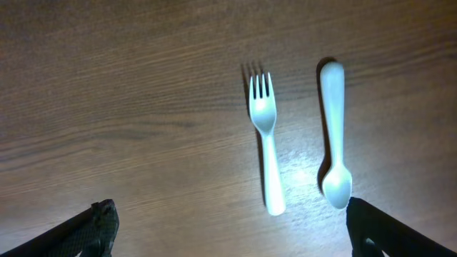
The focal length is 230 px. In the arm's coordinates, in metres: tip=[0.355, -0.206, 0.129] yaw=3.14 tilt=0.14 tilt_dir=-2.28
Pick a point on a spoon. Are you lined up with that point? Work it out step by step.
Spoon: at (337, 182)
Going straight down, the gripper lands at: (214, 118)
Error right in the picture: about 0.133 m
Error up in the picture: about -0.073 m
Picture right, in the arm's axes = (cos(yaw), sin(yaw)) = (cos(3.14), sin(3.14)) = (-1.000, 0.002)
Picture up, in the arm's axes = (-sin(yaw), cos(yaw)) = (-0.002, -1.000)
Move = error right * picture right + error up * picture up = 0.133 * (-1.000, 0.002) + (-0.073) * (-0.002, -1.000) = (-0.133, 0.073) m
New position = tip + move = (0.355, -0.206) + (-0.133, 0.073) = (0.222, -0.133) m
Distance to move = sqrt((-0.133)^2 + 0.073^2) = 0.152 m
Lined up (within 0.02 m)? 0.152 >= 0.02, so no
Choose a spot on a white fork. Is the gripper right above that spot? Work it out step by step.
White fork: at (262, 103)
Going straight down, the gripper lands at: (214, 118)
Error right in the picture: about 0.046 m
Error up in the picture: about 0.015 m
Picture right, in the arm's axes = (cos(yaw), sin(yaw)) = (cos(3.14), sin(3.14)) = (-1.000, 0.002)
Picture up, in the arm's axes = (-sin(yaw), cos(yaw)) = (-0.002, -1.000)
Move = error right * picture right + error up * picture up = 0.046 * (-1.000, 0.002) + 0.015 * (-0.002, -1.000) = (-0.046, -0.015) m
New position = tip + move = (0.355, -0.206) + (-0.046, -0.015) = (0.309, -0.221) m
Distance to move = sqrt((-0.046)^2 + (-0.015)^2) = 0.048 m
Lined up (within 0.02 m)? 0.048 >= 0.02, so no
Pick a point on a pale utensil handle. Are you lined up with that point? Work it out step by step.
Pale utensil handle: at (275, 203)
Going straight down, the gripper lands at: (214, 118)
Error right in the picture: about 0.066 m
Error up in the picture: about -0.096 m
Picture right, in the arm's axes = (cos(yaw), sin(yaw)) = (cos(3.14), sin(3.14)) = (-1.000, 0.002)
Picture up, in the arm's axes = (-sin(yaw), cos(yaw)) = (-0.002, -1.000)
Move = error right * picture right + error up * picture up = 0.066 * (-1.000, 0.002) + (-0.096) * (-0.002, -1.000) = (-0.066, 0.096) m
New position = tip + move = (0.355, -0.206) + (-0.066, 0.096) = (0.289, -0.110) m
Distance to move = sqrt((-0.066)^2 + 0.096^2) = 0.116 m
Lined up (within 0.02 m)? 0.116 >= 0.02, so no
